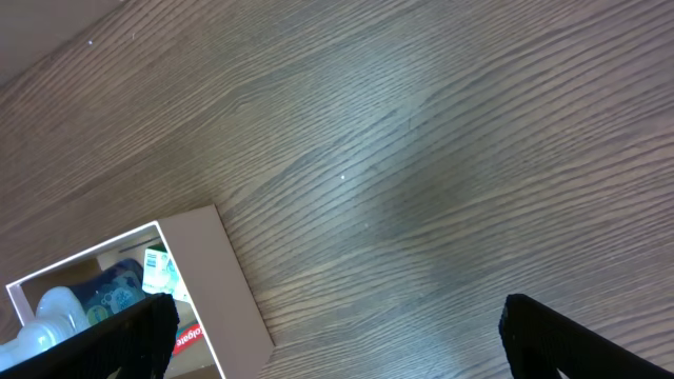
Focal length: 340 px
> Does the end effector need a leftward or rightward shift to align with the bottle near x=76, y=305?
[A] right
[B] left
[B]
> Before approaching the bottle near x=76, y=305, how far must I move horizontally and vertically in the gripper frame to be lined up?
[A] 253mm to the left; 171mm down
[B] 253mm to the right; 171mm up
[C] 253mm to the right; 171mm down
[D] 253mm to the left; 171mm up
[A]
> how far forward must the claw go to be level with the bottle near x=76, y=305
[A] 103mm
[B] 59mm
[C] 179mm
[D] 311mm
[C]
